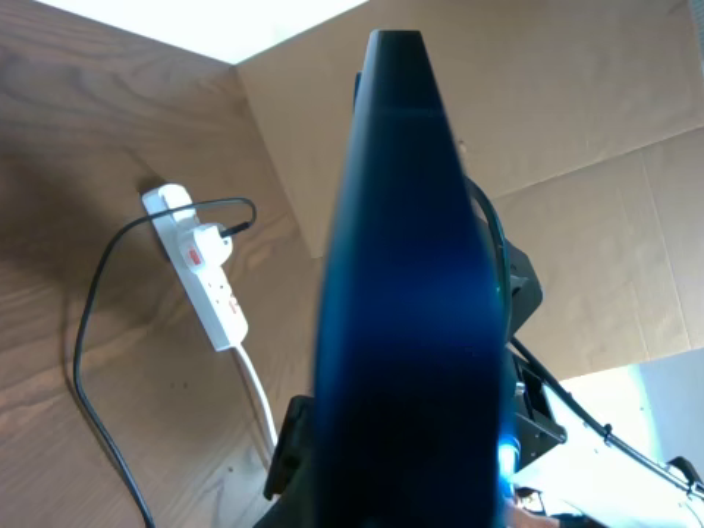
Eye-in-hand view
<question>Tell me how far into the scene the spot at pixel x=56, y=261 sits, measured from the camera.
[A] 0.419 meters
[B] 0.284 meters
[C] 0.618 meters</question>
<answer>[A] 0.419 meters</answer>
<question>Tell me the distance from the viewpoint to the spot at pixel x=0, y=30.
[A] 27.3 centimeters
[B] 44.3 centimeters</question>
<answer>[B] 44.3 centimeters</answer>
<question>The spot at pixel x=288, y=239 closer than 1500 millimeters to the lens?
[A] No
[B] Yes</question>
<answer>[B] Yes</answer>
